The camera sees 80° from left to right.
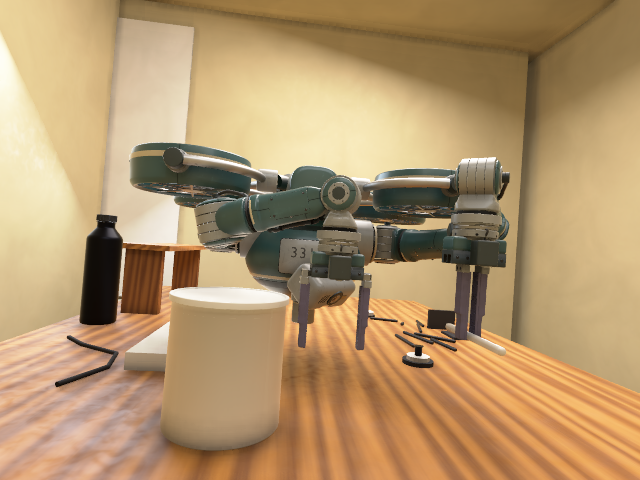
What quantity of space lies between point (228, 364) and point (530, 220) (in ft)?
9.694

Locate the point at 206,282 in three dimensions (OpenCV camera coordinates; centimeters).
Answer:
(-77.6, 29.1, 262.7)

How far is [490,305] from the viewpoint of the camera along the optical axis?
284.4 cm

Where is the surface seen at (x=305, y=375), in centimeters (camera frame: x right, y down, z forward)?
(-3.0, 28.4, 80.5)

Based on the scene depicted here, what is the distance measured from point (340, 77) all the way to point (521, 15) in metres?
1.217

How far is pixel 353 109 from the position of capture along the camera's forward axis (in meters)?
2.754

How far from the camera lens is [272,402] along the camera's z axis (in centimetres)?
53.9

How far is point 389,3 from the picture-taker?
2453 millimetres

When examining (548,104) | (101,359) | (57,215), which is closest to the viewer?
(101,359)

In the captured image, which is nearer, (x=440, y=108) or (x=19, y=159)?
(x=19, y=159)

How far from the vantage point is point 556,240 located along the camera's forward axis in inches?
102.51

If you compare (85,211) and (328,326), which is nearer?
(328,326)

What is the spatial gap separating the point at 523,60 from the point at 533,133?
55.1cm

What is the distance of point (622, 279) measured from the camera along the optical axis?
2.086m

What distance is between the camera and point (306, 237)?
0.818m

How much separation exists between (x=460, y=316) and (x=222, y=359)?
34.0 centimetres

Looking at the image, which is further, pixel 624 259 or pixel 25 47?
pixel 624 259

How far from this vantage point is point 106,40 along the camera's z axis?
244.7 centimetres

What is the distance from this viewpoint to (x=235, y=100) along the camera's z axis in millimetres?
2665

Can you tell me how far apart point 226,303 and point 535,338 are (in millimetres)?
2858

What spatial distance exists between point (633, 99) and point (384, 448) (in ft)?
8.193

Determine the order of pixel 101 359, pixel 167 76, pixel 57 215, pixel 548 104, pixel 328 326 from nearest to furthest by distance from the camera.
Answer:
pixel 101 359 < pixel 328 326 < pixel 57 215 < pixel 167 76 < pixel 548 104

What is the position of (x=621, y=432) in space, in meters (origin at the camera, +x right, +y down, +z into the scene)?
(0.500, 0.319, 0.637)
